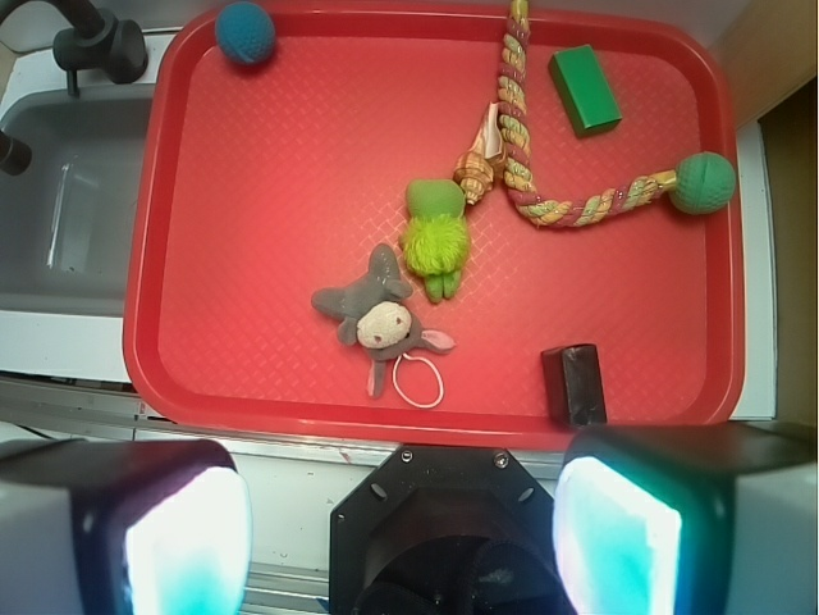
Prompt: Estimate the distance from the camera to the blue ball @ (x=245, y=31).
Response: 287 mm

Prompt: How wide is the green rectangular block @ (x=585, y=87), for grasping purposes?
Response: 36 mm

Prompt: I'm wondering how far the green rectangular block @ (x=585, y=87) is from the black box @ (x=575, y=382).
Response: 211 mm

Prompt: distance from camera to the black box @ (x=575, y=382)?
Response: 235 mm

